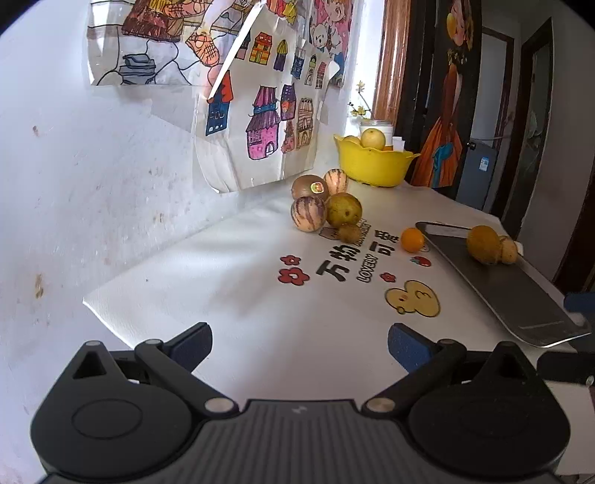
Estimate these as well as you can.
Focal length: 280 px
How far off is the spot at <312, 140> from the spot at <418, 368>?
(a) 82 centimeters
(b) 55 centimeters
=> (b) 55 centimeters
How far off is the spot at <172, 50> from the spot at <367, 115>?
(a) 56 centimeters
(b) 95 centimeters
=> (a) 56 centimeters
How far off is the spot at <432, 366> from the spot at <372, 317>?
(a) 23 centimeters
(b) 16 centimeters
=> (b) 16 centimeters
